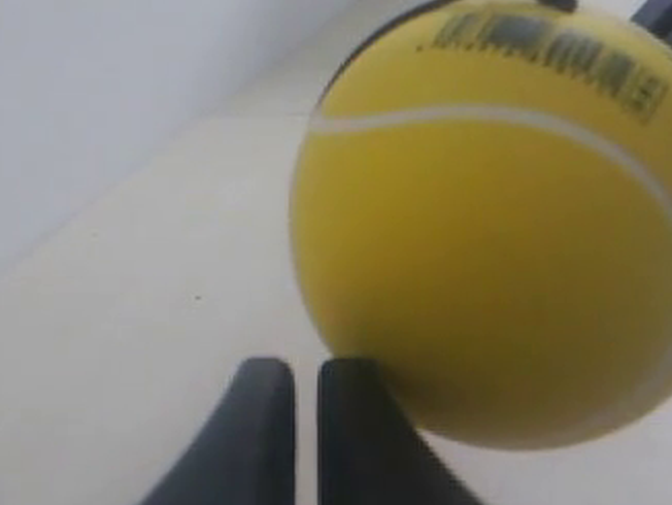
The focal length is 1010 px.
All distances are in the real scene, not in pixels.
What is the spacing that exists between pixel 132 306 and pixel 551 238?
533mm

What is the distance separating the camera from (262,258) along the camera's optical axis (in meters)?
0.65

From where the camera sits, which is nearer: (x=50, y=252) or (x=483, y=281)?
(x=483, y=281)

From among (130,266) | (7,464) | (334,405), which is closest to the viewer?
(334,405)

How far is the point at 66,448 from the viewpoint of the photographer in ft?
1.66

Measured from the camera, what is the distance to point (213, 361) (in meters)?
0.55

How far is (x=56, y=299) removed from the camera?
0.65m

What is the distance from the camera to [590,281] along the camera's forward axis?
0.11m

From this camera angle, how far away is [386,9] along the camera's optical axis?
111.2 centimetres

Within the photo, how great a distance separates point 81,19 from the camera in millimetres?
742

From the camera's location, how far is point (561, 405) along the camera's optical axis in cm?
12.0

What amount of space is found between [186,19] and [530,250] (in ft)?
2.61

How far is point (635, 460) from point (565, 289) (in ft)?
1.13

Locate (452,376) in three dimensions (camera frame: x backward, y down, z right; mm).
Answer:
(-120, 14, 14)

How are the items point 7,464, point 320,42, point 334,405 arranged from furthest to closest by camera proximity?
1. point 320,42
2. point 7,464
3. point 334,405

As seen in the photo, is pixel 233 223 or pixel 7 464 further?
pixel 233 223

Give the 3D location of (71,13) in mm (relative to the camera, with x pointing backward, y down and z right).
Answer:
(-732, -175, -194)

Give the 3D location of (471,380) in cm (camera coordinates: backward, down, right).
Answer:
(-12.0, 1.5, 1.6)

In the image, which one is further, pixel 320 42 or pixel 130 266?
pixel 320 42

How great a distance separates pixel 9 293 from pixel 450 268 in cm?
59.8

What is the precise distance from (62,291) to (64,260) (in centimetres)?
4.7

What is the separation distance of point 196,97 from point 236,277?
0.31m

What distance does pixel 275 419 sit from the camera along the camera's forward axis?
0.10 m
